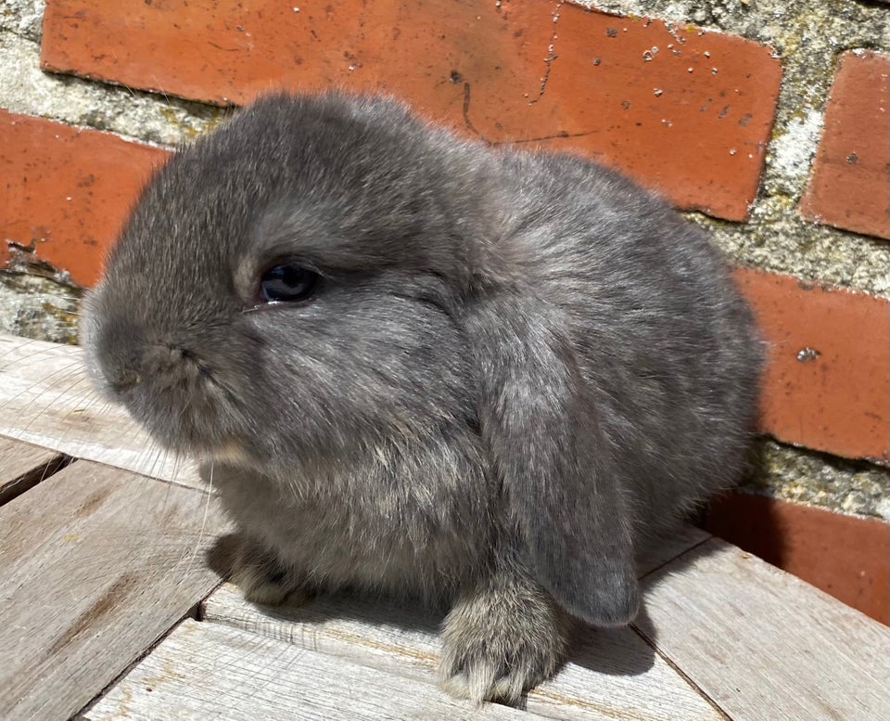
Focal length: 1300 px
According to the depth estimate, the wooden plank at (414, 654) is 34 cm from the camera.
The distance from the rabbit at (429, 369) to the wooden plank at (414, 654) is 8 cm.
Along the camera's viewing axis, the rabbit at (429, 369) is 33 cm out.
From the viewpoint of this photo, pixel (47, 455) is 40 cm away.
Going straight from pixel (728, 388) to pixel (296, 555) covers 14 cm.
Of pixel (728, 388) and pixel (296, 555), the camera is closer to pixel (296, 555).
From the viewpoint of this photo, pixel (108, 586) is 34 cm away.
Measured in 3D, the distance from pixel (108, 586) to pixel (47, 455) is 7 cm.
